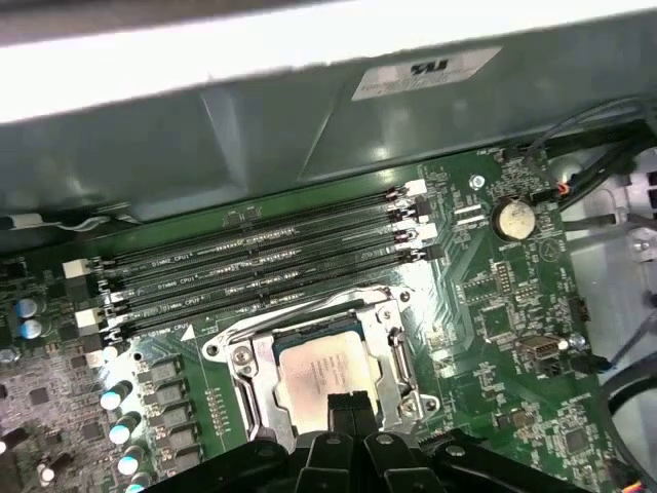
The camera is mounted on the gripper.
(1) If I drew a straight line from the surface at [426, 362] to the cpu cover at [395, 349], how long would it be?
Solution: about 2.0 centimetres
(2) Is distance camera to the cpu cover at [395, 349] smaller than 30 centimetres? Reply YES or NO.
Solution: YES
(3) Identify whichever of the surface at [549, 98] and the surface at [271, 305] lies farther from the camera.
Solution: the surface at [271, 305]
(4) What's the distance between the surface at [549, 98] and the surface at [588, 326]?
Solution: about 15.3 centimetres
